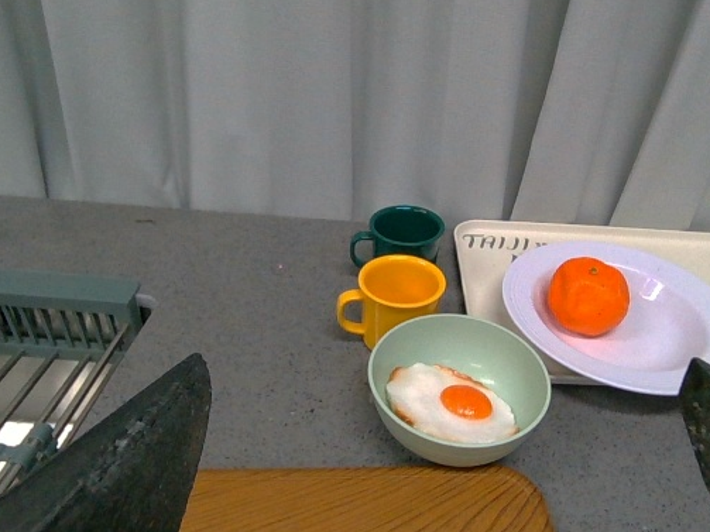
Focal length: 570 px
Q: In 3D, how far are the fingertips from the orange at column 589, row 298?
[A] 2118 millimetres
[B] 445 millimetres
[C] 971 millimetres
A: [B] 445 millimetres
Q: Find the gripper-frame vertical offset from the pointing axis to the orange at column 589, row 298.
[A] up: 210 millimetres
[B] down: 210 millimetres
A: [B] down: 210 millimetres
